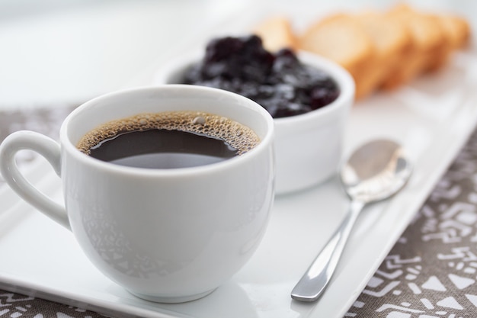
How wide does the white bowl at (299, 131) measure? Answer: Maybe 8.4 centimeters.
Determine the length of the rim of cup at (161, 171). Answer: Roughly 7.1 centimeters at its longest.
